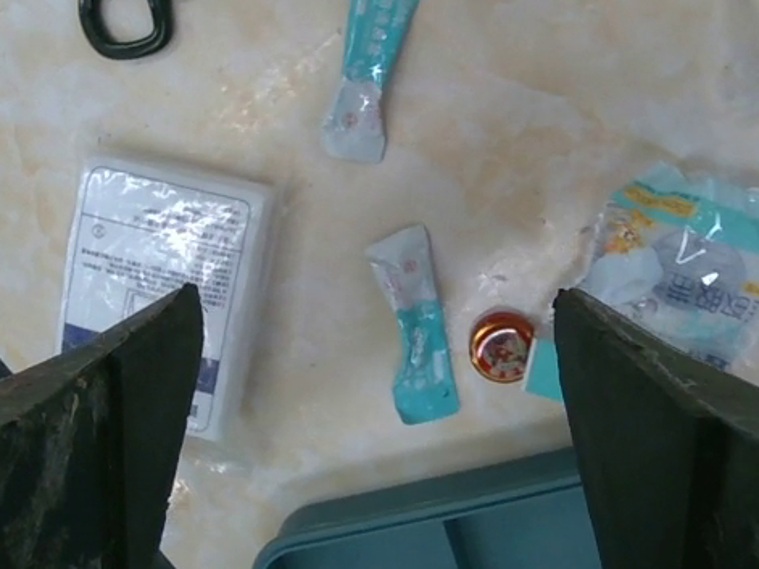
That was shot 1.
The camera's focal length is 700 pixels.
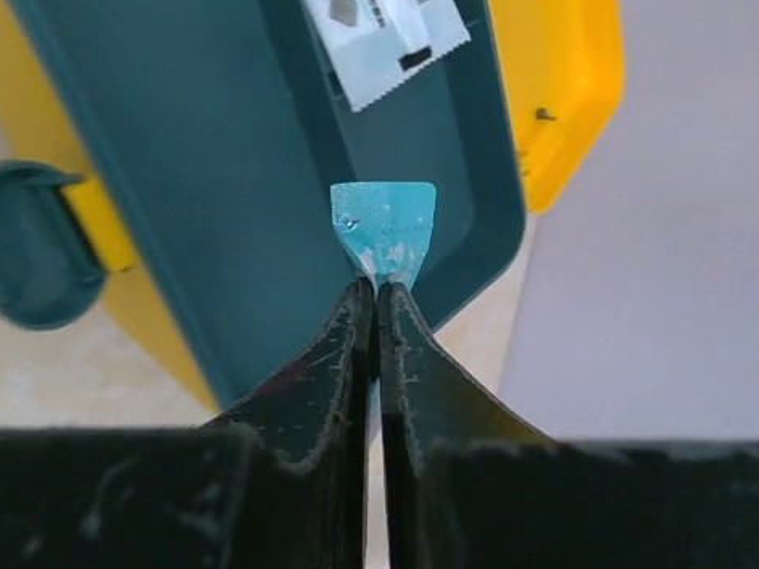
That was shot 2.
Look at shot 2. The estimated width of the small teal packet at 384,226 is 0.8 in.
